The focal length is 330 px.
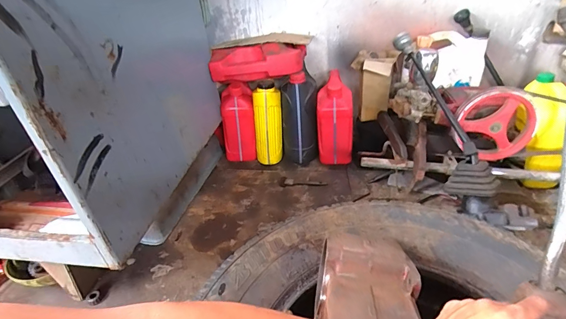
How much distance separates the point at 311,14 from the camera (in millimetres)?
1056

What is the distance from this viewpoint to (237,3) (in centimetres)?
113.8

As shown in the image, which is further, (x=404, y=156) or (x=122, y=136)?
(x=404, y=156)

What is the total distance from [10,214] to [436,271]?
0.932 metres

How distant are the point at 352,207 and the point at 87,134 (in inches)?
20.64

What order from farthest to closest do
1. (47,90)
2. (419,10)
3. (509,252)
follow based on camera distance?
(419,10) → (509,252) → (47,90)

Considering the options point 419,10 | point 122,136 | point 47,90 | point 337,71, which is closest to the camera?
point 47,90

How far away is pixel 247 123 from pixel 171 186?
385 mm

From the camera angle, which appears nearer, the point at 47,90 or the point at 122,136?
the point at 47,90

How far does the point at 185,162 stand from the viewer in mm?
884

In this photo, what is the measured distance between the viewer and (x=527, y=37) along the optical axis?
1.003 meters

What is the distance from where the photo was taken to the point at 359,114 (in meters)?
1.162

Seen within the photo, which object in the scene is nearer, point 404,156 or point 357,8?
point 404,156

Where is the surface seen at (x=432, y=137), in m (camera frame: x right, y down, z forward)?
(0.431, -0.062, 0.956)

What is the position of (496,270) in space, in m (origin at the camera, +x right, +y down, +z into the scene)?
(0.367, 0.191, 0.572)

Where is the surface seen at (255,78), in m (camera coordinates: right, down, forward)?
(-0.087, -0.257, 1.058)

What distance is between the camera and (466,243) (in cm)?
61.4

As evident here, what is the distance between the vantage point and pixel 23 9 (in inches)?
18.21

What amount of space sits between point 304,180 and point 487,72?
673mm

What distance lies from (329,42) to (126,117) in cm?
71.3

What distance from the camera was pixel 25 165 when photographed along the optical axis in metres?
0.809

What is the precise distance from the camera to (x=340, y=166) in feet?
3.704

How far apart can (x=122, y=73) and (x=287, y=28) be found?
608mm
